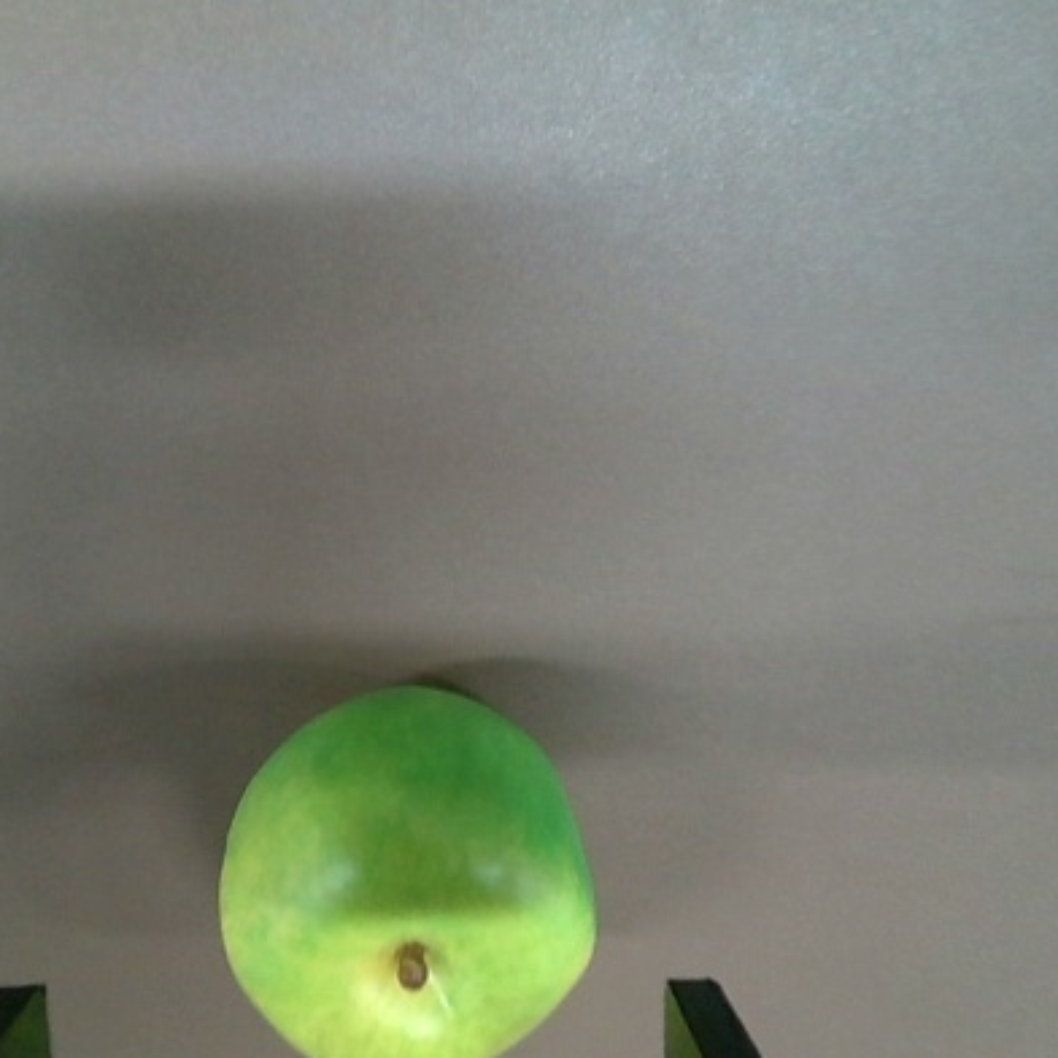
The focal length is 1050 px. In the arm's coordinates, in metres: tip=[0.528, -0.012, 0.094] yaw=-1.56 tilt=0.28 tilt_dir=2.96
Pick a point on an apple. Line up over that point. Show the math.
Apple: pixel (408, 902)
Going straight down, the gripper lands at: (378, 860)
Offset right in the picture ≈ 0.006 m
Offset up in the picture ≈ -0.008 m
Picture right, in the arm's axes = (cos(yaw), sin(yaw)) = (cos(-1.56), sin(-1.56)) = (0.011, -1.000)
Picture up, in the arm's axes = (-sin(yaw), cos(yaw)) = (1.000, 0.011)
Move = offset right * picture right + offset up * picture up = 0.006 * (0.011, -1.000) + (-0.008) * (1.000, 0.011) = (-0.008, -0.006) m
Goal = tip + move = (0.528, -0.012) + (-0.008, -0.006) = (0.520, -0.018) m
Distance to move = sqrt((-0.008)^2 + (-0.006)^2) = 0.010 m
Lined up already (within 0.02 m)? 0.010 < 0.02, so yes
